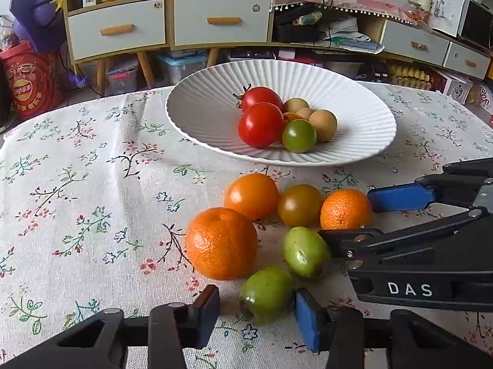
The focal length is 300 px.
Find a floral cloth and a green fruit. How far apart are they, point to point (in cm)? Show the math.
Floral cloth: pixel (76, 220), depth: about 19.7 cm
Green fruit: pixel (306, 251), depth: about 16.8 cm
Offset in the image plane: about 16.7 cm
Depth offset = 19.7 - 16.8 = 2.9 cm
Total distance = sqrt(offset in the image plane^2 + depth offset^2) = sqrt(16.7^2 + 2.9^2) = 16.9 cm
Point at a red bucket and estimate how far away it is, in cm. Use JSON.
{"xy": [31, 77], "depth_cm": 82.4}
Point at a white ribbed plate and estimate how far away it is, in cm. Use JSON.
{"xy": [202, 109], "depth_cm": 26.1}
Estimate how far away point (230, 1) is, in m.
0.853
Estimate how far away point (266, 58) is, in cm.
108.5
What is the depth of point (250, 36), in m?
0.987
